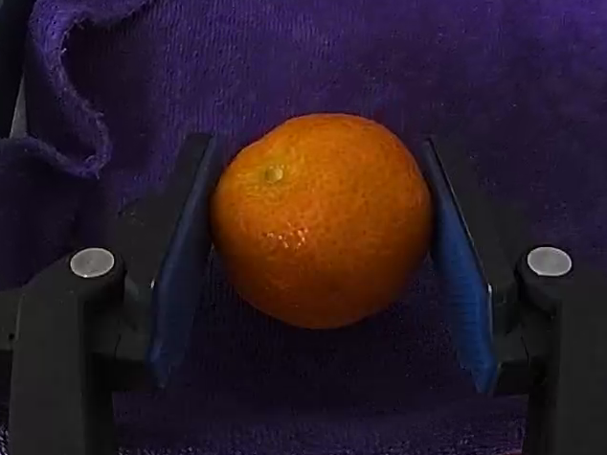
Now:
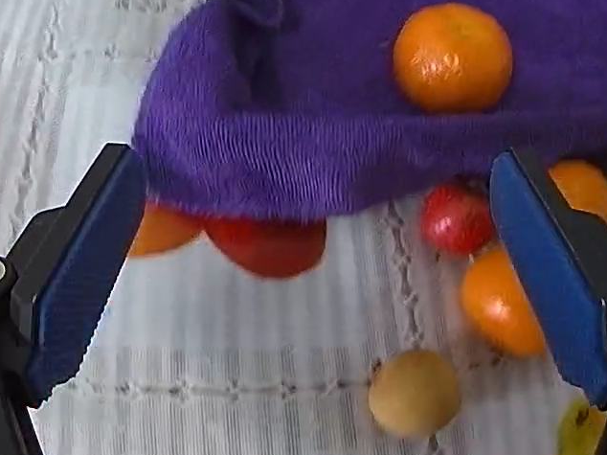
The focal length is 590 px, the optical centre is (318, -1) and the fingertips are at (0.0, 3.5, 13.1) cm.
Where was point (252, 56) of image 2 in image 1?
[58, 217]
